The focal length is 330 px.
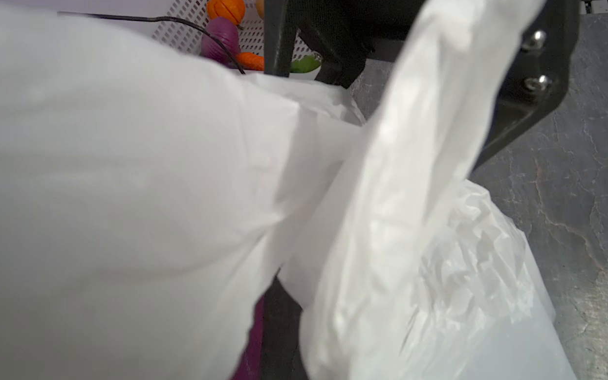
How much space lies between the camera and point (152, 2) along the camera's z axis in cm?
59.4

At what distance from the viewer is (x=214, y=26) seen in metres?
0.56

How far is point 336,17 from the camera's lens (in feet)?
0.51

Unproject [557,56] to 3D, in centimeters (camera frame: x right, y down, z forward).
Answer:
(7.7, -3.8, 9.3)

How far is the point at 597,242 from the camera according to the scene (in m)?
0.33

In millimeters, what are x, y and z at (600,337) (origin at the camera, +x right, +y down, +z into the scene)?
(292, 136, 303)

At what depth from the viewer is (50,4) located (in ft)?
1.48

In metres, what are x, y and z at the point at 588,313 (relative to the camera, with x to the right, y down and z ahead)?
(0.289, 0.117, 0.313)

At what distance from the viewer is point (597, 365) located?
29.7 cm

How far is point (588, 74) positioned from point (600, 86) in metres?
0.02

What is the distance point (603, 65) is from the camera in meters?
0.40

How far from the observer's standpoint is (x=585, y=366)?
300 millimetres

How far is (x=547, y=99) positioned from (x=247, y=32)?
60.7 cm

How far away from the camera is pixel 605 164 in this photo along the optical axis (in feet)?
1.17
